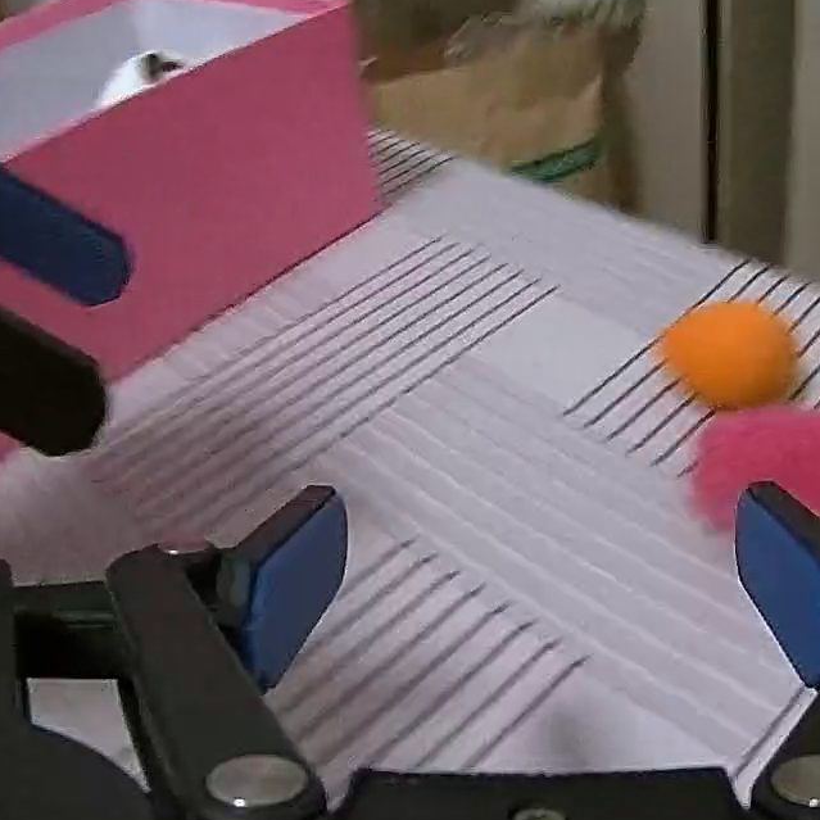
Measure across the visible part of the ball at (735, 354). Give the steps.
Real size ≈ 4.9 cm
Endpoints: (661, 364), (797, 346)
Size in pixels = √((797 − 661)² + (364 − 346)²) = 137 px
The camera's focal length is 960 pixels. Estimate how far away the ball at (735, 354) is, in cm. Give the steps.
Distance = focal length × real size / size in pixels = 960 × 4.9 / 137 = 34.3 cm
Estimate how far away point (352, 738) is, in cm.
23.1
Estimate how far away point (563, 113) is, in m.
1.28
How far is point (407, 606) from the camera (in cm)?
27.0
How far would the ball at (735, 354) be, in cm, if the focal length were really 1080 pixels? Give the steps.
Distance = focal length × real size / size in pixels = 1080 × 4.9 / 137 = 38.6 cm
